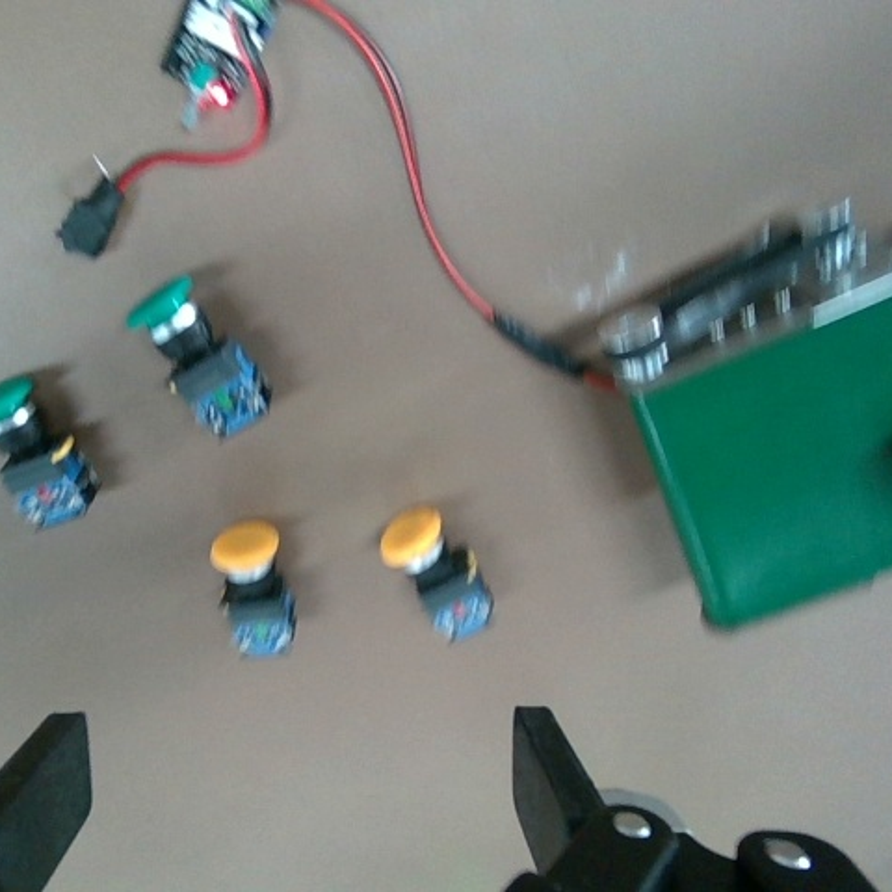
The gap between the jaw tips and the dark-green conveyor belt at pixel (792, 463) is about 0.279 m.
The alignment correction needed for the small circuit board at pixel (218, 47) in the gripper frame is 0.048 m left and 0.226 m up.
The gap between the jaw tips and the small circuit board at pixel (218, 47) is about 0.286 m.
